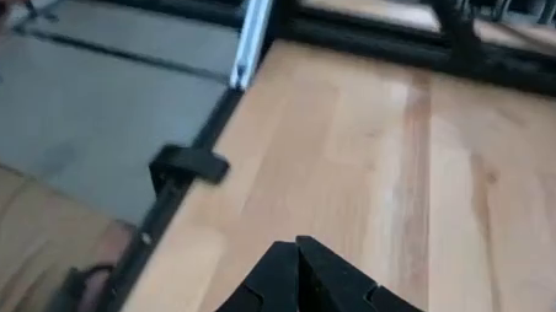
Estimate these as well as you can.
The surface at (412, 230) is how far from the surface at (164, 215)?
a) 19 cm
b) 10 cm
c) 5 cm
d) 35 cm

a

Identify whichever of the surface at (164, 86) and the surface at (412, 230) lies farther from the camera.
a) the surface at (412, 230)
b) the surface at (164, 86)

b

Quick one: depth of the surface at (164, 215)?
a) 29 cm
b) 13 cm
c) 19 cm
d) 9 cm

a

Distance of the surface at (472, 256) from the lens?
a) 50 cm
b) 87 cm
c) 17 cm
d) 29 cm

d

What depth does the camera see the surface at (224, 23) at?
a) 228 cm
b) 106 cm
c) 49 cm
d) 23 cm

c

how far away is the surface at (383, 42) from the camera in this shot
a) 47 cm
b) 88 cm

a

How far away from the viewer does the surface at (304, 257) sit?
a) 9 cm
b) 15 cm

a

